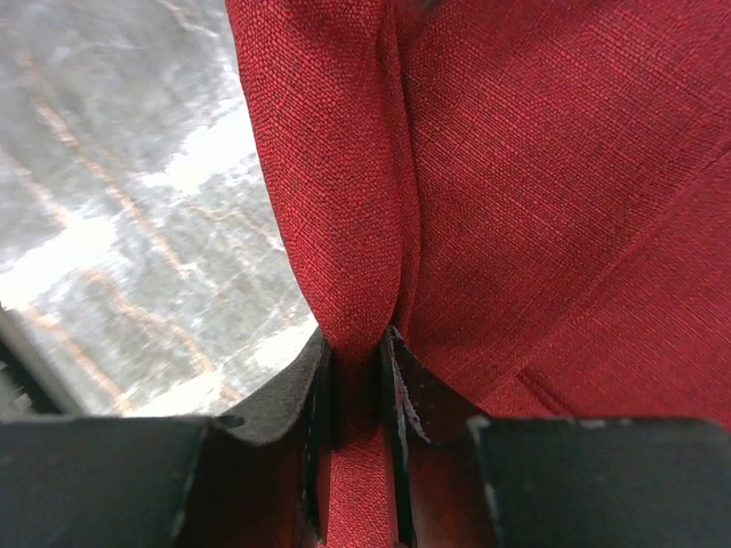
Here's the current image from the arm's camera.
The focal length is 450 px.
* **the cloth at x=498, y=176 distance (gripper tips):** 67 millimetres.
